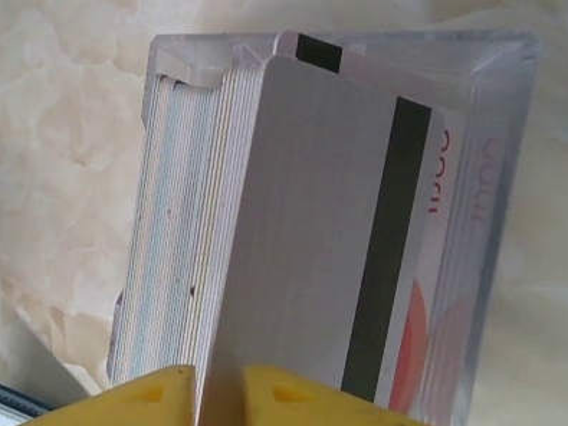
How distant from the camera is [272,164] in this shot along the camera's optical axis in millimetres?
91

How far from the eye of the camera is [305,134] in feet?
0.308

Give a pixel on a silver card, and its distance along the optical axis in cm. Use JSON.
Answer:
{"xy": [309, 245], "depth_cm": 9.9}

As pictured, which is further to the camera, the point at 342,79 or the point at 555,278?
the point at 555,278

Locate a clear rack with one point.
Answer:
(483, 66)

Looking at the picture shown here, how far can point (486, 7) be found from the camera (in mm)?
160

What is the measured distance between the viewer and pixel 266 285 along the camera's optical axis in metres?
0.095

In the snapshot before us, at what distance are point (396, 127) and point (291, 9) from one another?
0.096 m

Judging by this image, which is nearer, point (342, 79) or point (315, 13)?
point (342, 79)

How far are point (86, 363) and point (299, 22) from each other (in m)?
0.161

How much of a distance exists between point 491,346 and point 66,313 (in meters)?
0.167

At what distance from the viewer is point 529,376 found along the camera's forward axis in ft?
0.528

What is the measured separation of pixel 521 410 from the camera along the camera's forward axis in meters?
0.162

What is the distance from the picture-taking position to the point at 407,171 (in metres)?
0.111

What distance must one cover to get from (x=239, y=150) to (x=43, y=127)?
18.3 centimetres

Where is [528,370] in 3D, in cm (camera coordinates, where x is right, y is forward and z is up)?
(6.4, 16.1, -4.2)

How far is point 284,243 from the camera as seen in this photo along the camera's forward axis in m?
0.095

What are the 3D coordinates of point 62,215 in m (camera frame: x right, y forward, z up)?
(-0.096, 0.238, -0.001)

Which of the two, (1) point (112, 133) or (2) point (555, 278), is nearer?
(2) point (555, 278)
